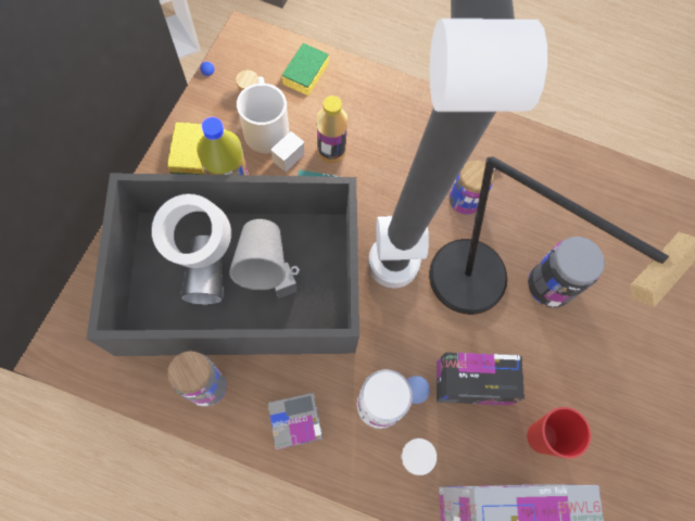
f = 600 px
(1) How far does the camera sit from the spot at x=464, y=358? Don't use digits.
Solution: ninety centimetres
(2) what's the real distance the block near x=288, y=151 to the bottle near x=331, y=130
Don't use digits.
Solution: ten centimetres
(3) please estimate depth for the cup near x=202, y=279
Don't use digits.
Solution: ninety-four centimetres
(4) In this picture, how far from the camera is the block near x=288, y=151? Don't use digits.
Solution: one hundred five centimetres
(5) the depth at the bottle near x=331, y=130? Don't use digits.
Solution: one hundred centimetres
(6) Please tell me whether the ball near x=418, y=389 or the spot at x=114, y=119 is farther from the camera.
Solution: the spot at x=114, y=119
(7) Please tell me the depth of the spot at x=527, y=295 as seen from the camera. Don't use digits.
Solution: one hundred two centimetres
